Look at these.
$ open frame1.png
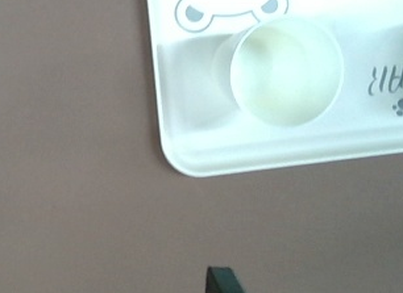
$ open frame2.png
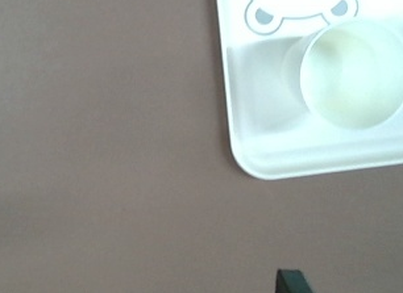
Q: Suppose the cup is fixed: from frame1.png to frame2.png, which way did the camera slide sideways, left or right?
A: left
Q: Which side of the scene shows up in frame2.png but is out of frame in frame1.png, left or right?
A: left
